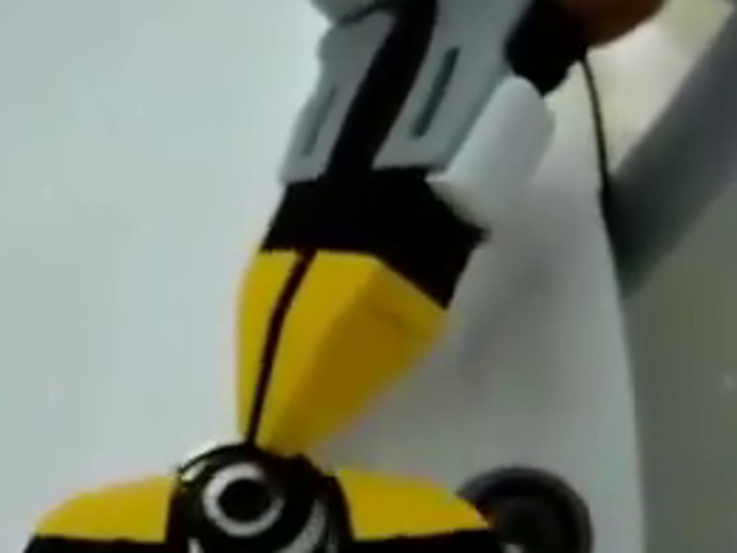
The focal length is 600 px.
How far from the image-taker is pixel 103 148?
267 millimetres

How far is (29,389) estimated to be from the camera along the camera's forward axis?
0.578 ft

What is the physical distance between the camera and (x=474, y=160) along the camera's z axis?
0.395 ft

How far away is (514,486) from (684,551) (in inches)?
3.50

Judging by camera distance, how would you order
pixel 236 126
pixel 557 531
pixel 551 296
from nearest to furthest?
pixel 557 531 < pixel 551 296 < pixel 236 126

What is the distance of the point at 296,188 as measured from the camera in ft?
0.520

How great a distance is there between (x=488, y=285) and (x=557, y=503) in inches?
3.73

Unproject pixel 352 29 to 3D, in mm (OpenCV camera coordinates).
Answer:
(-3, -74, 171)

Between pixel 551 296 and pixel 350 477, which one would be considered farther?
pixel 551 296

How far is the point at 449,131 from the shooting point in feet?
0.403

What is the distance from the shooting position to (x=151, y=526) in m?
0.092

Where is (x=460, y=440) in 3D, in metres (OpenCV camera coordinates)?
(0.029, 0.050, 0.178)

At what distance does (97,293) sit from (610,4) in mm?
207

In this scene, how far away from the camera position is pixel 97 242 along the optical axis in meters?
0.224

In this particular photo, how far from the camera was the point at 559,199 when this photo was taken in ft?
0.843

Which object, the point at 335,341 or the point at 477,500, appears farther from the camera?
the point at 477,500

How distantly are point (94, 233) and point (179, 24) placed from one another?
21.1 centimetres

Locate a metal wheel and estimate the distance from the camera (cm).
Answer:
(256,526), 13.7 cm
